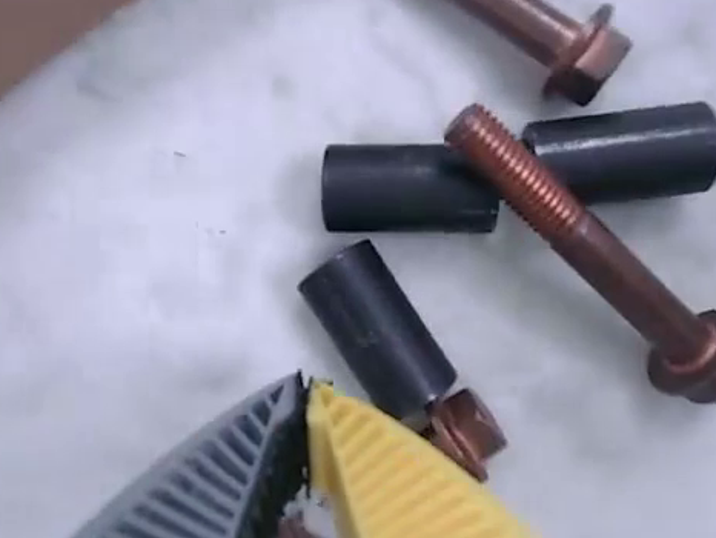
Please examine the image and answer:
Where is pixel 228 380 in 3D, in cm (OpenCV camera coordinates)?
(-3.0, 2.6, 15.9)

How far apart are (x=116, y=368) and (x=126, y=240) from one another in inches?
1.17

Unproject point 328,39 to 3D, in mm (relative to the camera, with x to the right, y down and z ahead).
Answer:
(-7, -52, 158)

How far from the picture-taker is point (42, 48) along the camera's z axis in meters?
0.16

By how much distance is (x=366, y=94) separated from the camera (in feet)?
0.52

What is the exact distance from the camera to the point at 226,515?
9.4 cm

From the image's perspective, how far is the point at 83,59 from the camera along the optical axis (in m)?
0.16

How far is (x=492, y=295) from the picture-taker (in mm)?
155

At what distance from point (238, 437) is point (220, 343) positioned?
50mm

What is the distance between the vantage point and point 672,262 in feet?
0.51

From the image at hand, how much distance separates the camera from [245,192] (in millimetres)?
159

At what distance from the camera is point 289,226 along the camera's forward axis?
159 millimetres

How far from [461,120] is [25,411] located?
0.12m

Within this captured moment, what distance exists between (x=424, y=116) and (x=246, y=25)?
4.5 cm
